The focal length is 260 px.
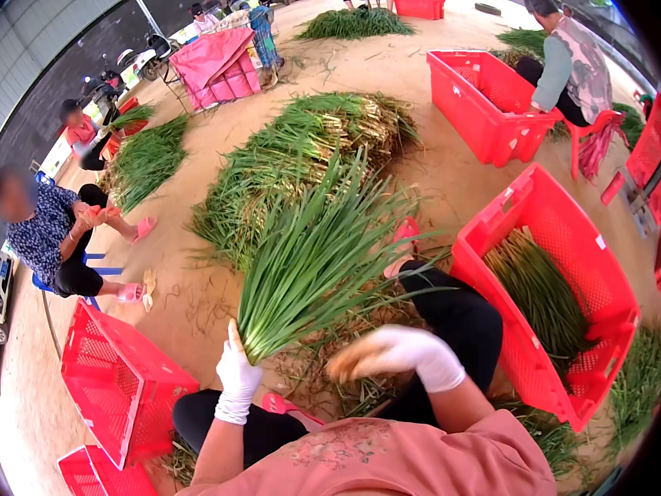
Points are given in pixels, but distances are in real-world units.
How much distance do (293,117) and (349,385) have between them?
98.9 cm

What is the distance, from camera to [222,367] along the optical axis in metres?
0.39

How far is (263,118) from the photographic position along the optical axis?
133.7cm

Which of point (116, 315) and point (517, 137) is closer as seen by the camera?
point (517, 137)

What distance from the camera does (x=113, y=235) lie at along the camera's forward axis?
3.832 ft

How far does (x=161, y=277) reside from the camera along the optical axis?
0.97 m

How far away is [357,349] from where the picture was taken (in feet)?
1.00

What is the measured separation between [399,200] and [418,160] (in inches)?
9.58

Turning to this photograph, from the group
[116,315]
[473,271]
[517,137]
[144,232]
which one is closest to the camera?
[473,271]

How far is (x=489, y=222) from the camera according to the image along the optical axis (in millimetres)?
509

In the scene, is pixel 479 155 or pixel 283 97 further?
pixel 283 97

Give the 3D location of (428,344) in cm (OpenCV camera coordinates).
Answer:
(13.2, 12.6, 30.3)

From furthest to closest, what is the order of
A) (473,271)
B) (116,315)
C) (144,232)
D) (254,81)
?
(254,81) → (144,232) → (116,315) → (473,271)

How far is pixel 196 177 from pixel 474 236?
131.5 centimetres

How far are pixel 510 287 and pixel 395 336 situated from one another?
559mm

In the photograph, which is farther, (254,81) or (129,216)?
(254,81)

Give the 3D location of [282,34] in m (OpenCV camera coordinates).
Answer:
(-0.495, -2.536, 2.189)

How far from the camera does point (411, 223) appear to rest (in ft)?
2.81

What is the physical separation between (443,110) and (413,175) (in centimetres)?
48.0

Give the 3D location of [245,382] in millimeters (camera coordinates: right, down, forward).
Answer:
(-140, 230, 372)

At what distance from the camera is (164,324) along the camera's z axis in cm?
88.4

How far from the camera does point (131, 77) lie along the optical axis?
376.2 centimetres

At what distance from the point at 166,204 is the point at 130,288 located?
52.5cm
